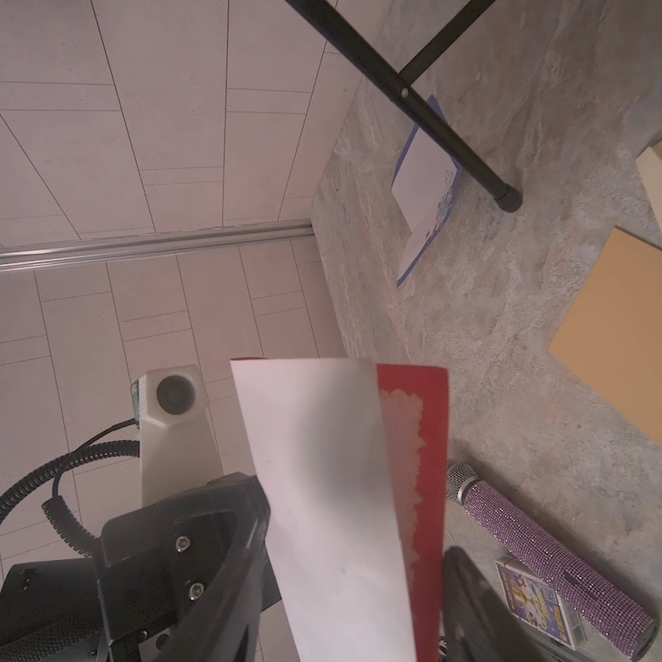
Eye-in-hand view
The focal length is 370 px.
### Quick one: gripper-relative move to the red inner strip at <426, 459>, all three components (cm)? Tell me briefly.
About 1.8 centimetres to the right, 2.8 centimetres up and 0.5 centimetres forward.

